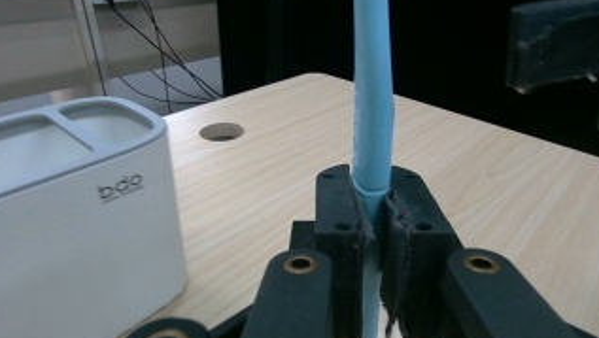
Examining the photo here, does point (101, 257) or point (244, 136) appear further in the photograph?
point (244, 136)

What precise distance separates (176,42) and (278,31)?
507 mm

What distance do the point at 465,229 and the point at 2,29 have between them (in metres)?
1.470

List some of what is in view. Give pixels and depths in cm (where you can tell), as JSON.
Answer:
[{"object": "toothbrush", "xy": [371, 85]}, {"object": "holder", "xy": [48, 218], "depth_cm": 17.6}]

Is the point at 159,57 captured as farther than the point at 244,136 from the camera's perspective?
Yes

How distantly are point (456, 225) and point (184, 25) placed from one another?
1593 millimetres

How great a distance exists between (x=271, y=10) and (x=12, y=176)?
1277 millimetres

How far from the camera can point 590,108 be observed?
0.819m

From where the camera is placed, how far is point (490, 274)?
0.214 ft

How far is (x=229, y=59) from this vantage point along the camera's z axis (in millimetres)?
1469

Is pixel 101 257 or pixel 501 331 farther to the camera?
pixel 101 257

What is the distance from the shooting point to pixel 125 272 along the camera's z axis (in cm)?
21.7

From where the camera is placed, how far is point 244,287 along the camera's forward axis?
0.878 feet

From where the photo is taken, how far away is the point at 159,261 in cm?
23.2

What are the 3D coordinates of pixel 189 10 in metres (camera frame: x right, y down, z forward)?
(-0.430, -0.629, 1.661)

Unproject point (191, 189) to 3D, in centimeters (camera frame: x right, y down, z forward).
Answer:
(-9.3, 1.8, 36.6)

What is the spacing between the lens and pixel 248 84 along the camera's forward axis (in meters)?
1.543

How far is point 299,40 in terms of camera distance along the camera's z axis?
1.429 meters
